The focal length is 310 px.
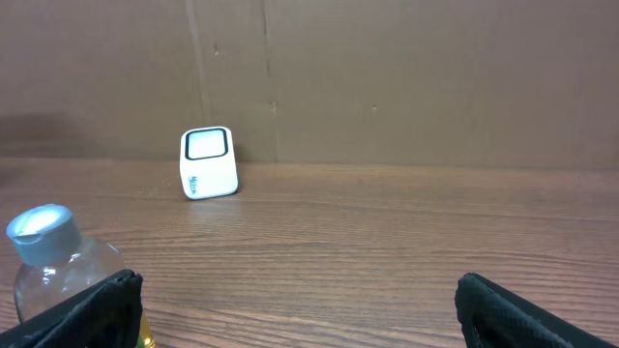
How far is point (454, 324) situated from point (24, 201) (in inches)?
27.39

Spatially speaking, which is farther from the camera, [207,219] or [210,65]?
[210,65]

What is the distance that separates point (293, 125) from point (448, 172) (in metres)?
0.31

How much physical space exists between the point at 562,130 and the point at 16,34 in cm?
107.9

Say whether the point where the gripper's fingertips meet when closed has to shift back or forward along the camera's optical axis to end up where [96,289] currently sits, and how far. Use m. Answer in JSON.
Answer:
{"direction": "back", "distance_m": 0.017}

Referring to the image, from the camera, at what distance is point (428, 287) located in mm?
333

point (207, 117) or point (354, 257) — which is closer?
point (354, 257)

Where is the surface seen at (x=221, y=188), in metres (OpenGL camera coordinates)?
(-0.144, -0.027, -0.527)

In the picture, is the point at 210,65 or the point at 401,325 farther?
the point at 210,65

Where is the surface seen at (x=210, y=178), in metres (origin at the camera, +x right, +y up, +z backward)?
(-0.158, -0.009, -0.516)

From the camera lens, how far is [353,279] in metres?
0.35

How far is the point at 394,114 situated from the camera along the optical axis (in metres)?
0.58

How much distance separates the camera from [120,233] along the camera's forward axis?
17.72 inches

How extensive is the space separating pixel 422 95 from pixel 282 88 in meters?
0.26

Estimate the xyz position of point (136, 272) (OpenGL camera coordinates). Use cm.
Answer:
(-20.4, -12.0, -37.4)

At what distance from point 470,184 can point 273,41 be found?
42.8 centimetres

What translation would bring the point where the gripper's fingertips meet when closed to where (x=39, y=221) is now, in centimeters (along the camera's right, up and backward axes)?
(-15.7, 0.6, -8.8)

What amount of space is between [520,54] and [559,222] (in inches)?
10.79

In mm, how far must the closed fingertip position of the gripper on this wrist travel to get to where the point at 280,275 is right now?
279

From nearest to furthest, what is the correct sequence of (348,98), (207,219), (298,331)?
(298,331), (207,219), (348,98)

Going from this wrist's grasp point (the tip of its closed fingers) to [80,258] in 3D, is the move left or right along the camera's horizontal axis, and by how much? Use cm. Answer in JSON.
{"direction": "left", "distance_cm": 14.3}

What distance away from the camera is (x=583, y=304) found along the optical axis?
0.994 ft

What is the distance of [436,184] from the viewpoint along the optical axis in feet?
1.77

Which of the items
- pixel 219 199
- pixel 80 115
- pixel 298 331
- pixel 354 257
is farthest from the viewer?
pixel 80 115

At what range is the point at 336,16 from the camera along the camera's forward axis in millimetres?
531

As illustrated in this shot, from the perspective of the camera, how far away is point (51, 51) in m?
0.65

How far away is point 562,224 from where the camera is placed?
422 millimetres
